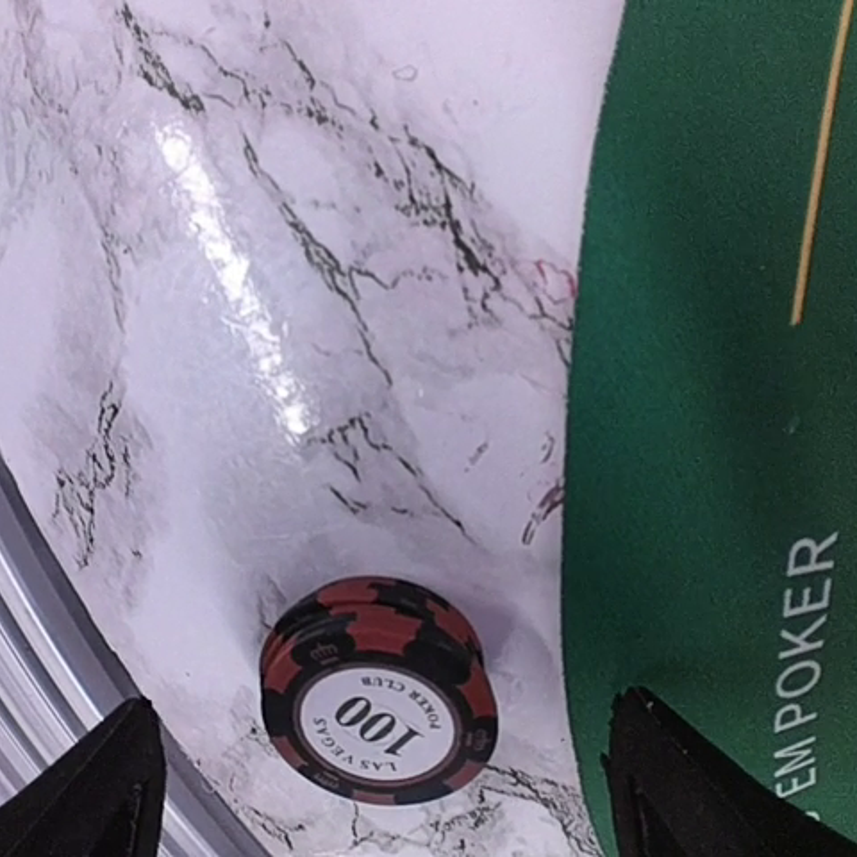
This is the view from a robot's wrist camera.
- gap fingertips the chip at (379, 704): 0.8 cm
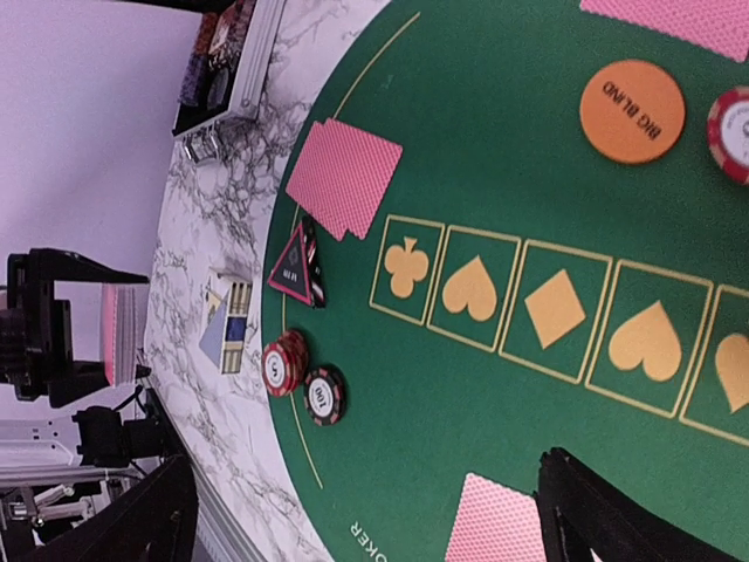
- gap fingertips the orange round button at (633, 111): 17.3 cm
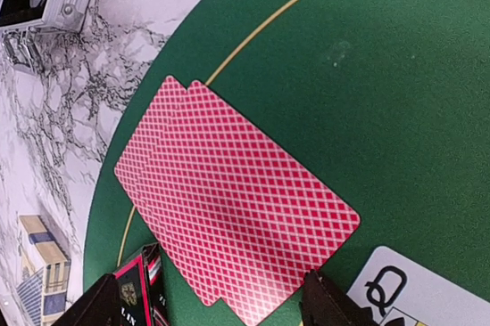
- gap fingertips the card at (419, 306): 6.9 cm
